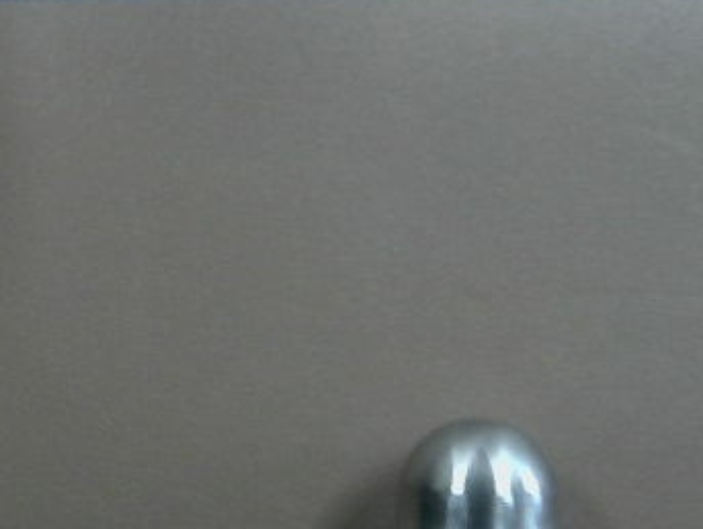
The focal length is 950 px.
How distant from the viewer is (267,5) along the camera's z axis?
0.164m

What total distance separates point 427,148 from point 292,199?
25 millimetres

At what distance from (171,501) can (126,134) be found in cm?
6.2

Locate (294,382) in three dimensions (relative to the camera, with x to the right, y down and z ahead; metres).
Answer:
(-0.010, 0.020, 0.164)

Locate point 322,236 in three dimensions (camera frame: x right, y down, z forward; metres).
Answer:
(-0.005, -0.005, 0.164)

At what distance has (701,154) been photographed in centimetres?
16.4

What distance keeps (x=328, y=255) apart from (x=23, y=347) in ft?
0.174

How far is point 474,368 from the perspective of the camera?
16.4 cm

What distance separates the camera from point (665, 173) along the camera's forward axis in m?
0.164

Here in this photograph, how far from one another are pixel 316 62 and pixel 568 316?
0.204 feet

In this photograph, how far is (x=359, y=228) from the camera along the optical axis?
0.164m

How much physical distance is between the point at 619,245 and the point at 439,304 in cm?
3.3

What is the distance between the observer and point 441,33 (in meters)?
0.164

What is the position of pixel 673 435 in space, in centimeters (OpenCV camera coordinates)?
(5.6, 3.0, 16.5)

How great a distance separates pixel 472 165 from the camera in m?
0.164

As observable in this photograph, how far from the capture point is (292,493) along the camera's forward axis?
6.45 inches

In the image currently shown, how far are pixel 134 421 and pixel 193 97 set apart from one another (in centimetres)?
5.6

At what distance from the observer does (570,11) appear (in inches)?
6.45
